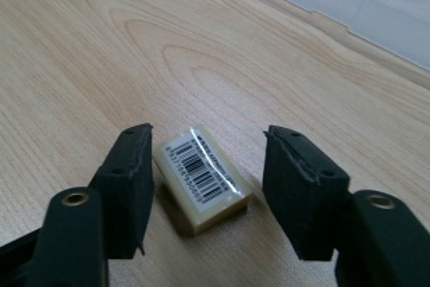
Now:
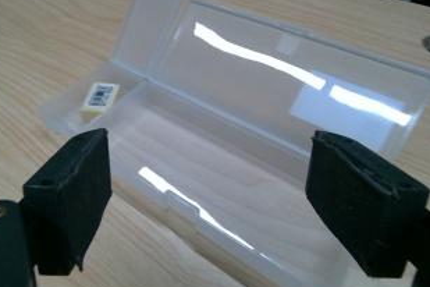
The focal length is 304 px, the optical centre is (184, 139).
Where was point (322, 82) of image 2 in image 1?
out of view
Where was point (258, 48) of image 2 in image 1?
out of view
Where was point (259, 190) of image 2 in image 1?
[420, 5]
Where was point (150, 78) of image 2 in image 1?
out of view
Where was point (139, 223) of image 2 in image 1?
[282, 22]
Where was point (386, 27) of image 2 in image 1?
out of view
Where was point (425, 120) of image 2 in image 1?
out of view
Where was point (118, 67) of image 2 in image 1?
out of view
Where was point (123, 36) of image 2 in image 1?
out of view
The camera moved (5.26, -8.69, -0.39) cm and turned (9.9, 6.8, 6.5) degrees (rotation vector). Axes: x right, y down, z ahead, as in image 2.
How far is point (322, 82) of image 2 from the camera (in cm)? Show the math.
Match in image 1: out of view, so can't triangulate
Depth: about 18.9 cm
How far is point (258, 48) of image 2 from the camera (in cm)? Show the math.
Match in image 1: out of view, so can't triangulate
Depth: about 20.6 cm
